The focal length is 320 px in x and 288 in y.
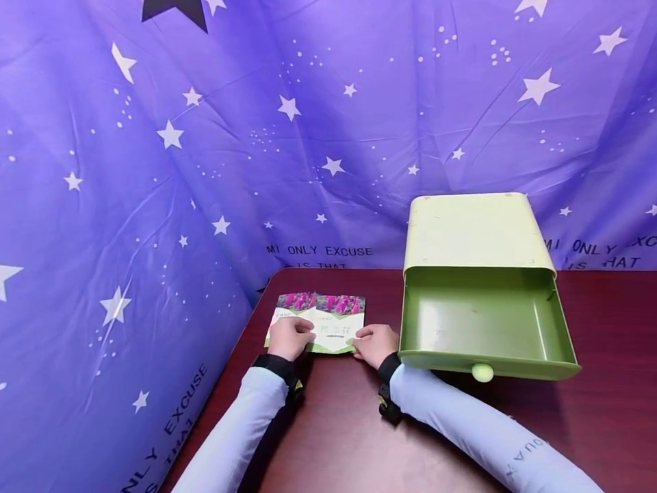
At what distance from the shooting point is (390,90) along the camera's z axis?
49.1 cm

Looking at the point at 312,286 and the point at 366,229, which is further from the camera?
the point at 312,286

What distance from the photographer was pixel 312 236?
766 millimetres

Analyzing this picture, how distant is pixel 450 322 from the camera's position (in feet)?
1.45

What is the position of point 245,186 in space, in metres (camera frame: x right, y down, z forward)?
(-0.177, -0.143, 0.703)

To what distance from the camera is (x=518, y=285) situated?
0.47 m

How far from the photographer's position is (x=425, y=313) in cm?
45.7

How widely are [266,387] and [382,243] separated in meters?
0.40

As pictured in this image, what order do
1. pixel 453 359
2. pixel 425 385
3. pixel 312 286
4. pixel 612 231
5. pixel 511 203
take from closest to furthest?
pixel 453 359 < pixel 425 385 < pixel 511 203 < pixel 612 231 < pixel 312 286

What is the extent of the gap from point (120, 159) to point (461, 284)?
49.8cm

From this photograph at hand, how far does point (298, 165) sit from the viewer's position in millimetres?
648

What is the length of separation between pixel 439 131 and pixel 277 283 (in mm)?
530

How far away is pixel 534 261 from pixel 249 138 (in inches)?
21.49

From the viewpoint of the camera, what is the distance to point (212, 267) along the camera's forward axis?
1.956 feet

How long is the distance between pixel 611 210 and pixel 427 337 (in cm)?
43.7

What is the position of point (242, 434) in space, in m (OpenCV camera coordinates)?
(-0.112, 0.276, 0.435)

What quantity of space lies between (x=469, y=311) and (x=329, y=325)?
29.0 cm

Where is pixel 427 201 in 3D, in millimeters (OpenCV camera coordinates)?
(174, -88, 555)

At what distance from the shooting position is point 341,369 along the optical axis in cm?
58.0

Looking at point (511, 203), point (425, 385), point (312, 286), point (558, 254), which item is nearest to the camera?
point (425, 385)

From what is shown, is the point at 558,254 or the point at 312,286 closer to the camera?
the point at 558,254

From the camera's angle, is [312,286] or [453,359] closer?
[453,359]

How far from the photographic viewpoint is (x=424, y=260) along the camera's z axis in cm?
45.2
